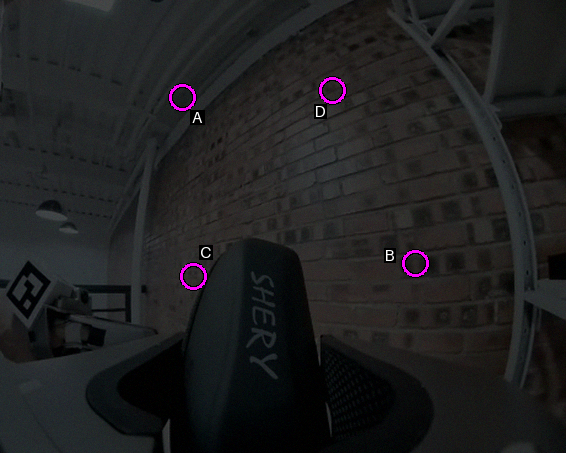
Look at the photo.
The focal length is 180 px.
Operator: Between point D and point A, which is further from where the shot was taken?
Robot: point A
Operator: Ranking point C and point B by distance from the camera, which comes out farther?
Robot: point C
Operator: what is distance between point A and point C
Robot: 185.0 cm
